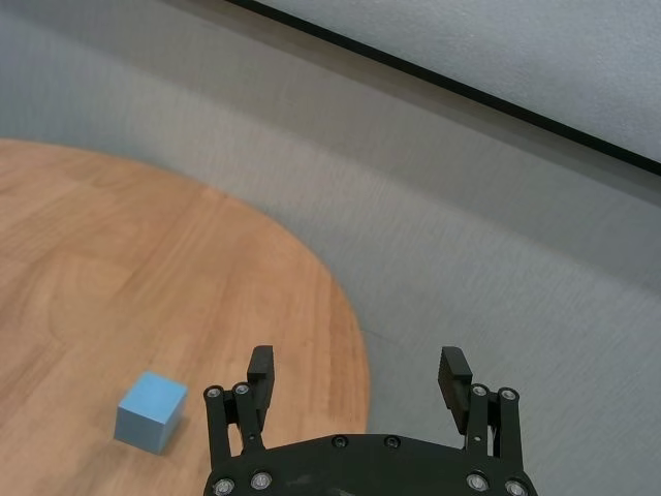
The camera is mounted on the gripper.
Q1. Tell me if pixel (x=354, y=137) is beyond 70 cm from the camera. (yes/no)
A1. no

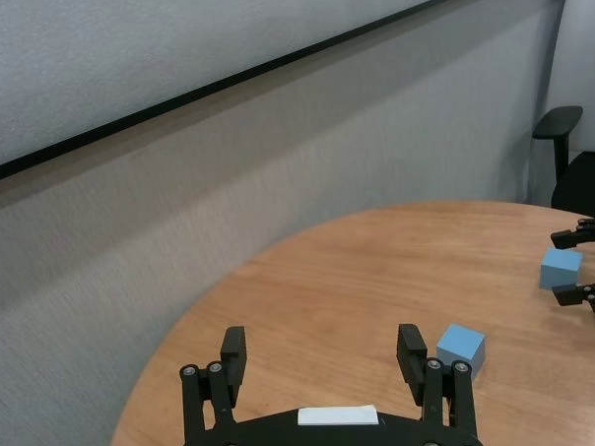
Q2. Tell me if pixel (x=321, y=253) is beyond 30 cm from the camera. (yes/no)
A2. yes

